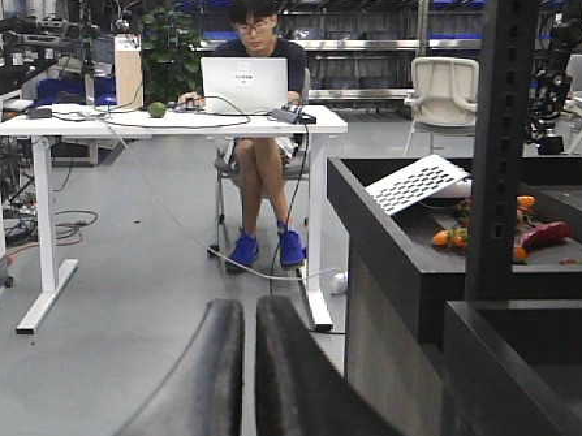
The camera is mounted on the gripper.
**Question:** I'd like the distance from the camera to point x=205, y=225. Give it in m. Reply in plain English.
**Answer:** Point x=205, y=225 appears at a camera distance of 3.49 m.

**Question:** I'd like the distance from the camera to point x=11, y=404. Give it in m. Reply in plain English.
**Answer:** Point x=11, y=404 appears at a camera distance of 1.83 m.

**Question:** I'd like the distance from the camera to point x=128, y=122. Give it in m. Reply in plain English.
**Answer:** Point x=128, y=122 appears at a camera distance of 2.23 m.

**Question:** I'd like the distance from the camera to point x=447, y=383. Give it in m. Reply in plain English.
**Answer:** Point x=447, y=383 appears at a camera distance of 0.79 m.

**Question:** I'd like the distance from the camera to point x=35, y=367. Give it in m. Reply in plain English.
**Answer:** Point x=35, y=367 appears at a camera distance of 2.03 m.

**Question:** I'd like the distance from the camera to point x=261, y=22. Give it in m. Reply in plain English.
**Answer:** Point x=261, y=22 appears at a camera distance of 2.82 m.

**Question:** If I'm looking through this camera, how far away is point x=194, y=133 (m)? Reply in plain English.
**Answer:** The z-distance from the camera to point x=194, y=133 is 2.21 m.

